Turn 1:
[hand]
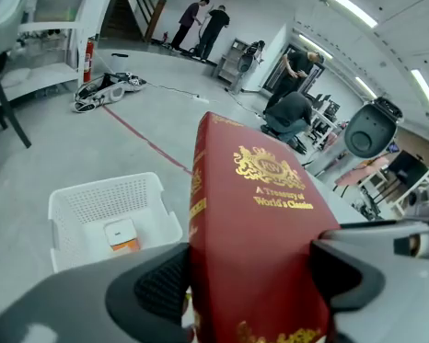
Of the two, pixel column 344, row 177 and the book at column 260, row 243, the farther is pixel column 344, row 177.
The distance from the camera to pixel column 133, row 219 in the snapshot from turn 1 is 53.6 centimeters.
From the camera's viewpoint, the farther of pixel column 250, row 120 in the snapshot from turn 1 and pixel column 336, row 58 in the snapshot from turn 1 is pixel column 336, row 58 in the snapshot from turn 1.
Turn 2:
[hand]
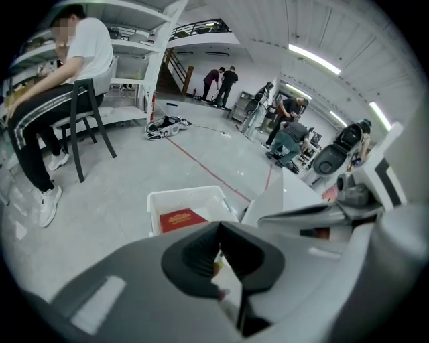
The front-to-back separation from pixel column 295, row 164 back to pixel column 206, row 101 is 127.6 centimeters.
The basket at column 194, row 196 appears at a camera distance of 50.9 centimeters.
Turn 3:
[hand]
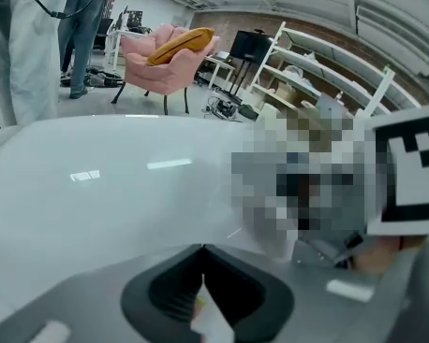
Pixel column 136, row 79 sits 89.9 centimeters from the camera.
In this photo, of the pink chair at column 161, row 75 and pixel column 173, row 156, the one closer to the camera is pixel column 173, row 156.
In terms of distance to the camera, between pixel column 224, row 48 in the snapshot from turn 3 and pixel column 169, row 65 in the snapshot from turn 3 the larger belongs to pixel column 224, row 48 in the snapshot from turn 3.
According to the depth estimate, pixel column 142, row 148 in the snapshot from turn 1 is 83.5 centimeters from the camera.
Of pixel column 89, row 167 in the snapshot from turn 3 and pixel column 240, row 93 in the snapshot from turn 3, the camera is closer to pixel column 89, row 167 in the snapshot from turn 3.
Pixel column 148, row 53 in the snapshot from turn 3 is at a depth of 94.4 centimeters.
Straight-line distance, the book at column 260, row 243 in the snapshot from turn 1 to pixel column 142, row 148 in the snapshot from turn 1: 89.6 centimeters.
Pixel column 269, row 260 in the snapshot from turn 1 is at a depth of 8.9 centimeters.
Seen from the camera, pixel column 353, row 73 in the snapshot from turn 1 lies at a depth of 234.6 centimeters.
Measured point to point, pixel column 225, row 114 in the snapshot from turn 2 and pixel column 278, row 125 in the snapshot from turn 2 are 213.2 centimeters apart.
